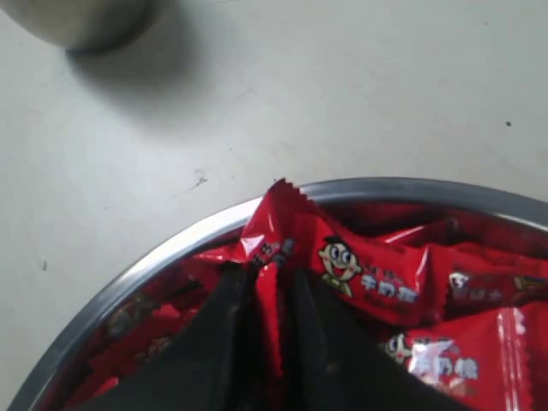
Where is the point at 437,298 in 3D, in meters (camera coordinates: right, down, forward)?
(0.043, 0.029, 0.112)

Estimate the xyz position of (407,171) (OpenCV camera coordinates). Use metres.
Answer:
(0.052, -0.006, 0.162)

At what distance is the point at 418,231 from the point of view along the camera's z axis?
12.1 centimetres

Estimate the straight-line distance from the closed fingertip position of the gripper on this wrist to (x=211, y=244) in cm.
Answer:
2.6

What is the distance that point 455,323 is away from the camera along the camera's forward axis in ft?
0.357

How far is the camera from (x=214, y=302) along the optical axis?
3.73 inches

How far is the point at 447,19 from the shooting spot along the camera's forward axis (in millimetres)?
182

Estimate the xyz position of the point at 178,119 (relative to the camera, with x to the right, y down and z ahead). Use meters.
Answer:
(-0.044, -0.032, 0.197)

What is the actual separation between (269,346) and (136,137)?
0.134 meters

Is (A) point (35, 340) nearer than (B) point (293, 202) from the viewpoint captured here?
No

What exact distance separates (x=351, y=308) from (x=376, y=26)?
13.3 cm

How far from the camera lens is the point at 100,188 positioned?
19.3 cm

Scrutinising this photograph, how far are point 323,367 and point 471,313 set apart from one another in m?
0.060

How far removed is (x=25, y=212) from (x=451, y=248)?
18.3 cm

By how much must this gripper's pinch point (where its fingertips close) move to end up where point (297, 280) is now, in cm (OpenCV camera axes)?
(0.7, -0.8, -1.2)

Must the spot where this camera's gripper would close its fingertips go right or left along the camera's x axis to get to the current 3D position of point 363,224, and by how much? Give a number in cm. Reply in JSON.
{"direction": "right", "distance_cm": 2.8}

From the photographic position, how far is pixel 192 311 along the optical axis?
0.443 feet

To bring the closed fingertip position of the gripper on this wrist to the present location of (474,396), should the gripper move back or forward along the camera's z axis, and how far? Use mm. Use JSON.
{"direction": "back", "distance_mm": 21}

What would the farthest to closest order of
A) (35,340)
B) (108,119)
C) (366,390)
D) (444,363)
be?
(108,119), (35,340), (444,363), (366,390)

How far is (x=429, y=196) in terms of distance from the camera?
0.397ft

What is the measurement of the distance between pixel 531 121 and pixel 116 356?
0.165 metres

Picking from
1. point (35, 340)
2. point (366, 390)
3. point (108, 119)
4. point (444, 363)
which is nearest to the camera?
point (366, 390)

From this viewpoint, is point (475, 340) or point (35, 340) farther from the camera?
point (35, 340)

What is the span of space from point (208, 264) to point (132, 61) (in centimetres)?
13.5

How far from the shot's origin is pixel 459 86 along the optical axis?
0.557 feet

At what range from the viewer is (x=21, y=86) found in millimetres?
229

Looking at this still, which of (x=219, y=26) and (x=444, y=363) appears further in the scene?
(x=219, y=26)
